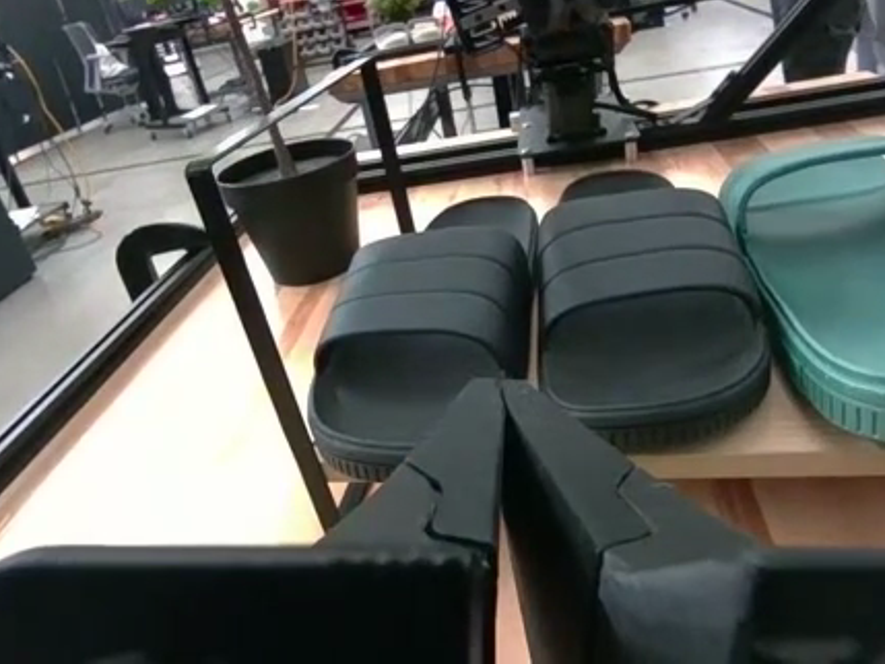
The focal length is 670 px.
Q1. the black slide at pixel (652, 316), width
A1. Roughly 9 cm

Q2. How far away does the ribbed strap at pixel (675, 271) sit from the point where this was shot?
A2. Roughly 28 cm

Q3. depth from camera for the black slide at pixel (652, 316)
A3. Roughly 28 cm

